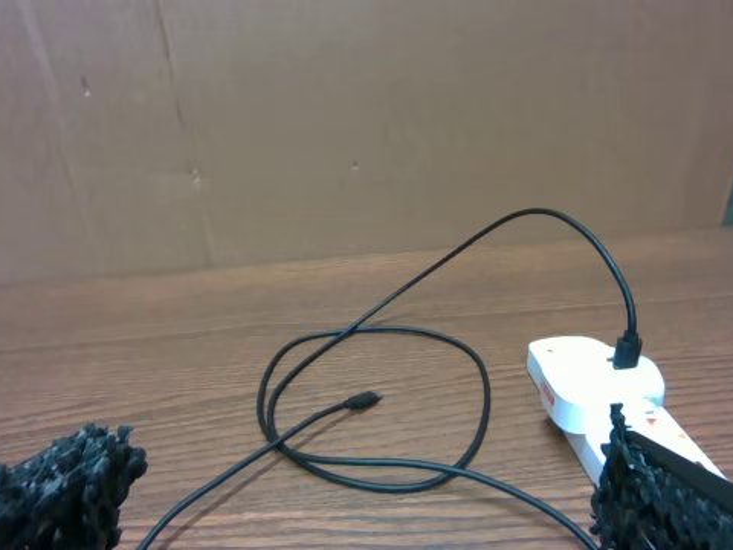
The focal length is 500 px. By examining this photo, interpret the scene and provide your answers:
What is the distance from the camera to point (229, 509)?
0.304 meters

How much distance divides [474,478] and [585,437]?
0.073m

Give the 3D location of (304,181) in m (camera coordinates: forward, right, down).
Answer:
(0.598, -0.074, -0.113)

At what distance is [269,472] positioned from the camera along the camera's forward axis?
32.7cm

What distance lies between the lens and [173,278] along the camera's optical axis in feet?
2.009

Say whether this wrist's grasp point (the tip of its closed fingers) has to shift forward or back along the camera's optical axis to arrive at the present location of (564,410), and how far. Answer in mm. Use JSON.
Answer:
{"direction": "forward", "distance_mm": 210}

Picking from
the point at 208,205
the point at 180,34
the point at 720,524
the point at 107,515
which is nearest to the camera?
the point at 720,524

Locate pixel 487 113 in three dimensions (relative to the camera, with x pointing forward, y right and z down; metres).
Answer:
(0.571, 0.141, -0.186)

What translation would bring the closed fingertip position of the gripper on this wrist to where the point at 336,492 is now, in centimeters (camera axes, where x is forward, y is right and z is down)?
(21.3, -1.8, 10.1)

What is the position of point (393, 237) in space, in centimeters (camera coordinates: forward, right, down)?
(63.0, 3.4, -4.7)

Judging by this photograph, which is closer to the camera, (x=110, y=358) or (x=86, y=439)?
(x=86, y=439)

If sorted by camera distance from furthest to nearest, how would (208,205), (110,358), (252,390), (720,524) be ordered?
(208,205)
(110,358)
(252,390)
(720,524)

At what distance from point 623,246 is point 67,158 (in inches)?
26.46

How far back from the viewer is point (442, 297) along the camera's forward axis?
20.53 inches

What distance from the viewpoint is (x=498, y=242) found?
0.632 meters

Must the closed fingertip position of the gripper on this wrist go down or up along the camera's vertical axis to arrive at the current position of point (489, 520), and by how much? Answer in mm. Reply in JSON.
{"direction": "down", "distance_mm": 106}

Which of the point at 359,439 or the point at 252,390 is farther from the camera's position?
the point at 252,390

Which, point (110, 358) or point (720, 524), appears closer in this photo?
point (720, 524)

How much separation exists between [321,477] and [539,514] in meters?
0.134

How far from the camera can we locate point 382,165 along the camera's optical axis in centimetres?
59.2

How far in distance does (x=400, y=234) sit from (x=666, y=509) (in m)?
0.559

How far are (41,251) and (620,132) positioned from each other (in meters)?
0.728

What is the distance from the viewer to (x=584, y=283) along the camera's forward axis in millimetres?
527

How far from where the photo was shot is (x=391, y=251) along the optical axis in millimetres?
637

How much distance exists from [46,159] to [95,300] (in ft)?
0.576

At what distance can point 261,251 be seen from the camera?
2.075ft

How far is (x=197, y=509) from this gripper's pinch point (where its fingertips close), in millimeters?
258
